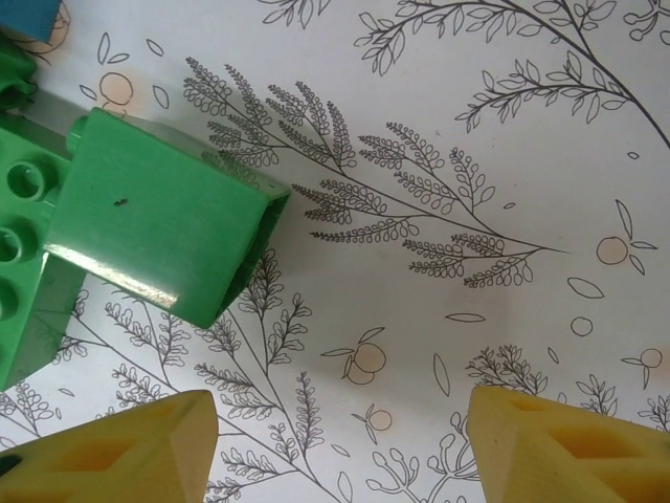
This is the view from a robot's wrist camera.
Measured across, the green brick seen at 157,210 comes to 39 mm.
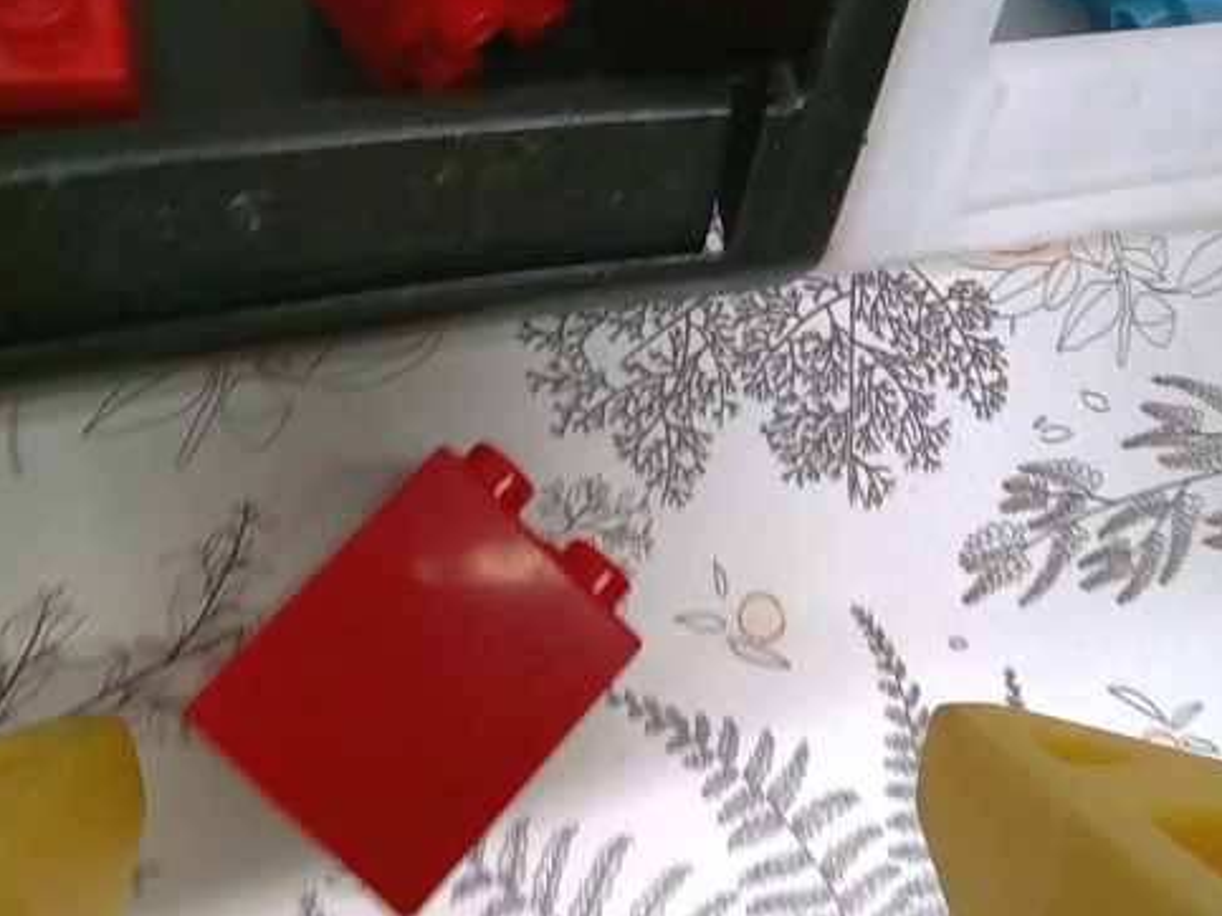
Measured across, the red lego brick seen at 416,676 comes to 38 mm.
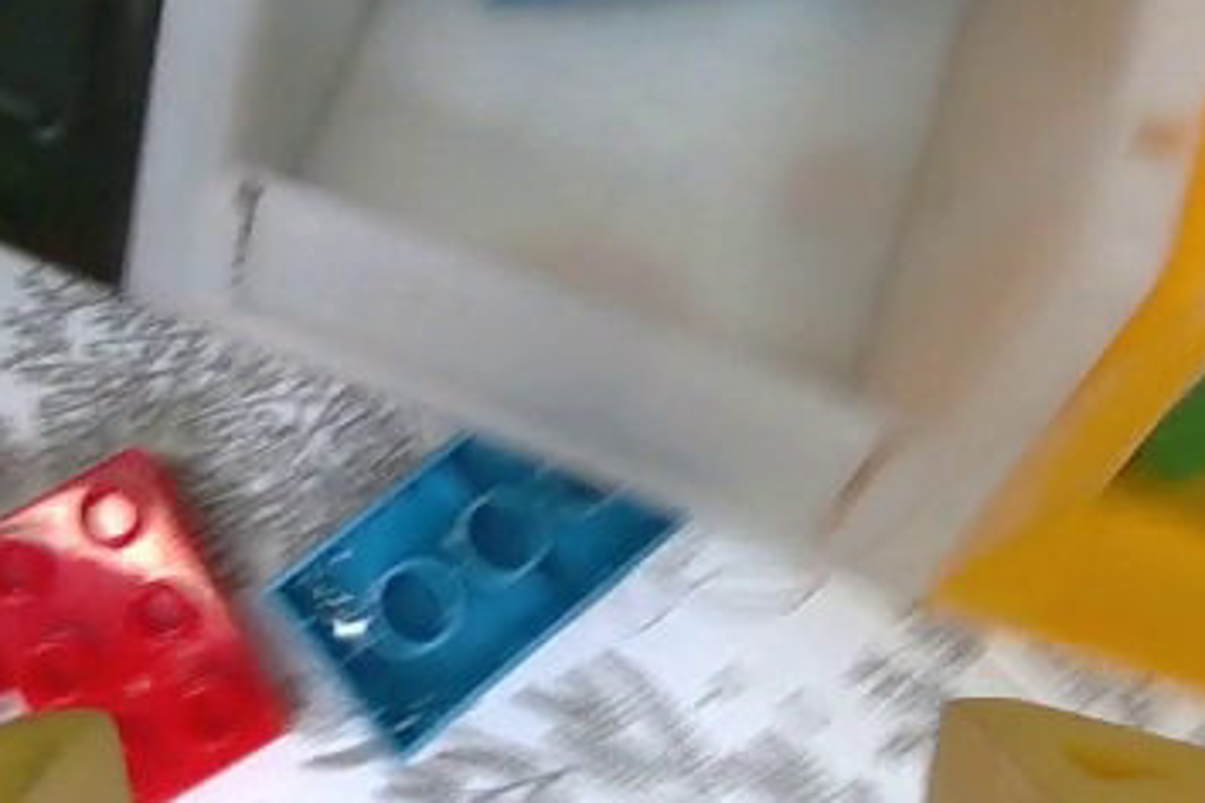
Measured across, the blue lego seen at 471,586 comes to 30 mm.
